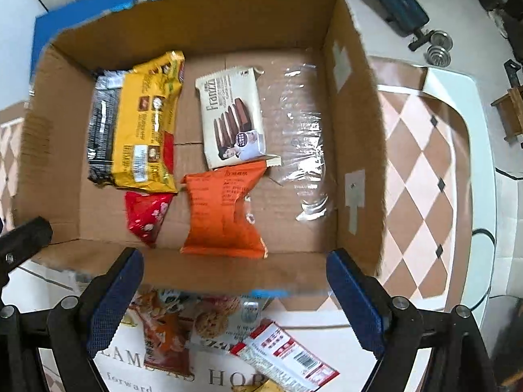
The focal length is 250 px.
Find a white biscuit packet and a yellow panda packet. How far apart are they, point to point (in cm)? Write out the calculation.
White biscuit packet: at (230, 101), depth ≈ 24.4 cm
Yellow panda packet: at (142, 149), depth ≈ 25.1 cm
Difference across the image ≈ 10.4 cm
Depth difference = 25.1 - 24.4 = 0.7 cm
Distance = sqrt(difference across the image^2 + depth difference^2) = sqrt(10.4^2 + 0.7^2) = 10.4 cm
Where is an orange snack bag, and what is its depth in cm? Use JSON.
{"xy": [223, 229], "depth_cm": 22.7}
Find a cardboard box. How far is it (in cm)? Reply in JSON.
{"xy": [252, 23], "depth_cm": 23.1}
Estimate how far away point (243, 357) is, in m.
0.243
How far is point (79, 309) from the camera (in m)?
0.062
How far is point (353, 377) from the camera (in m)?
0.218
